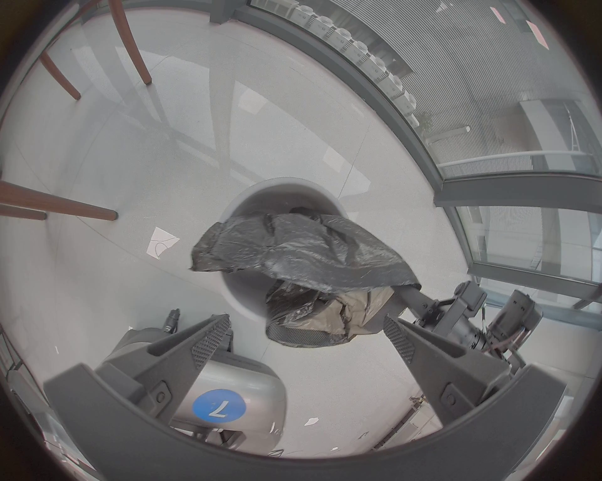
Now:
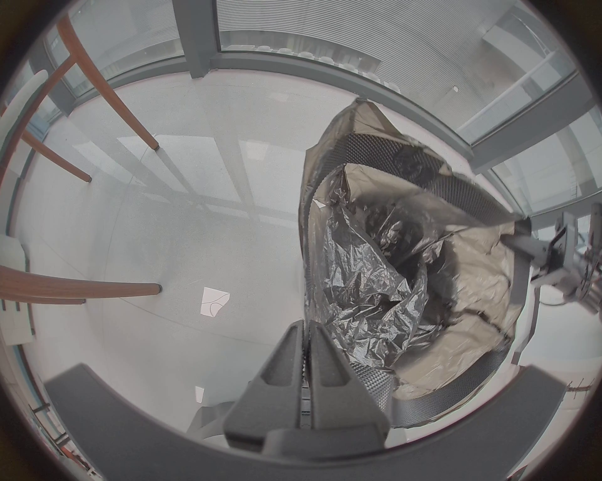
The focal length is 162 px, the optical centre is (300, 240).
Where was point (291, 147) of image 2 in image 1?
[271, 122]
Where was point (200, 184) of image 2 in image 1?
[177, 130]
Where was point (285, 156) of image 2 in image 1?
[262, 127]
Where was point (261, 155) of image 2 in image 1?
[241, 120]
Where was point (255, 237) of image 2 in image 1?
[210, 191]
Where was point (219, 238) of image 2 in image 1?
[179, 183]
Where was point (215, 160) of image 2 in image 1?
[198, 111]
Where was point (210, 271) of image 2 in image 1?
[164, 210]
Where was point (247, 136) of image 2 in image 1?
[236, 97]
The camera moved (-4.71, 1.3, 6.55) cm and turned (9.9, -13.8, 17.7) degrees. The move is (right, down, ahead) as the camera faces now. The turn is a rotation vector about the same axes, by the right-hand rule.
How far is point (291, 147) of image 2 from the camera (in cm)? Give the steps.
Match in image 1: (271, 122)
Lens distortion: too large to triangulate
Estimated depth ≈ 42.3 cm
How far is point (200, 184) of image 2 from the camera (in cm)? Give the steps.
Match in image 1: (177, 130)
Lens distortion: too large to triangulate
Estimated depth ≈ 36.3 cm
